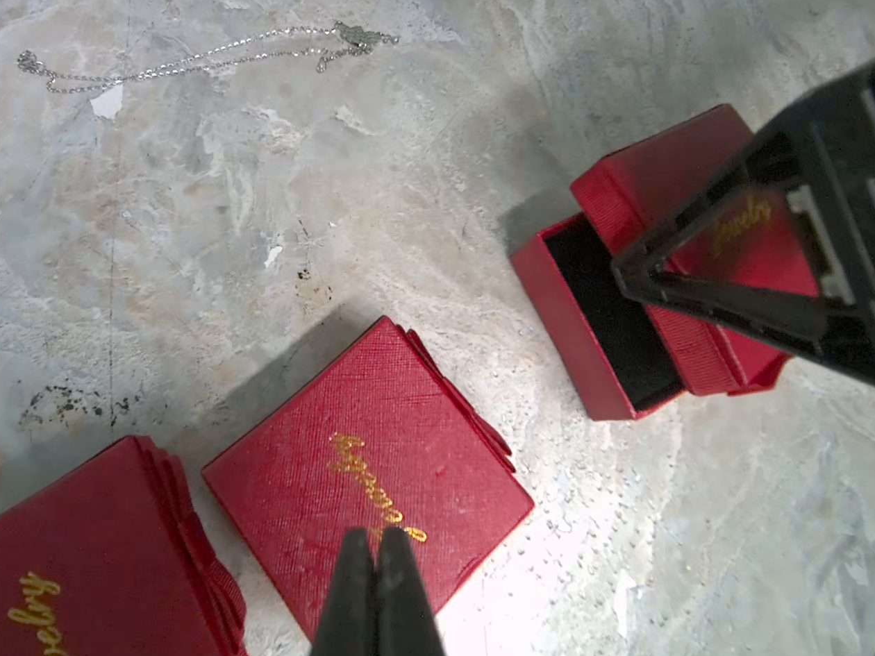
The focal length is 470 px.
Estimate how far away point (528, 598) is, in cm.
19.1
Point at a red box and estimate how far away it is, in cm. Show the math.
Pixel: (377, 450)
Opposite edges: (270, 578), (474, 411)
Size in pixels = √((474 - 270)² + (578 - 411)²) = 264 px
Actual size ≈ 8.8 cm
Distance from the camera = focal length · actual size / size in pixels = 470 · 8.8 / 264 = 15.7 cm
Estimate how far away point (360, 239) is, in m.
0.23
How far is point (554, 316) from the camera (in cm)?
21.4
